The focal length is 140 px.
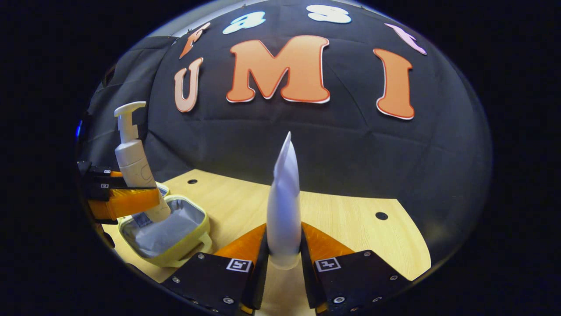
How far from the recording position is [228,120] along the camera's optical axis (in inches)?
19.41

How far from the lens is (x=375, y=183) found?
1.519 feet

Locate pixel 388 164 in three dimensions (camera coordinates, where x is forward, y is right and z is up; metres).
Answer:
(0.409, 0.390, -0.010)

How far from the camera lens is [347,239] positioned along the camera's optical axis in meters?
0.308

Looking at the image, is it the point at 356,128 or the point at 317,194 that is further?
the point at 317,194

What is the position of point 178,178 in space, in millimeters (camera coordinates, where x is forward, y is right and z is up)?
(598, -546, -97)

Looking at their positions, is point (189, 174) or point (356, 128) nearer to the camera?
point (356, 128)

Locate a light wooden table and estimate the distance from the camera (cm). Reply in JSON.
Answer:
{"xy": [350, 219], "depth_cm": 39.3}

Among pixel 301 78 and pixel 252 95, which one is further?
pixel 252 95

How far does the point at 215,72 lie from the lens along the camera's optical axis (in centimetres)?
41.2

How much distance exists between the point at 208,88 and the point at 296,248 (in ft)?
2.089

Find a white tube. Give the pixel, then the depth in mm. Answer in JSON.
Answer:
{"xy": [285, 206], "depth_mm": 95}

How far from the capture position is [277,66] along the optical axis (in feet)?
1.155

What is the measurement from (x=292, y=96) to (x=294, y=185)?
379 mm

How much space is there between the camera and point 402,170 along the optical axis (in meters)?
0.400

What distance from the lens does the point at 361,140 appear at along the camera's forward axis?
401 mm

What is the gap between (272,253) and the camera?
0.316 feet

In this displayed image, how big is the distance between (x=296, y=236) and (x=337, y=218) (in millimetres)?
380

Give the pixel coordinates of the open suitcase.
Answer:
[175,256]

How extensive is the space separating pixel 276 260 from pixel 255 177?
1.696 ft
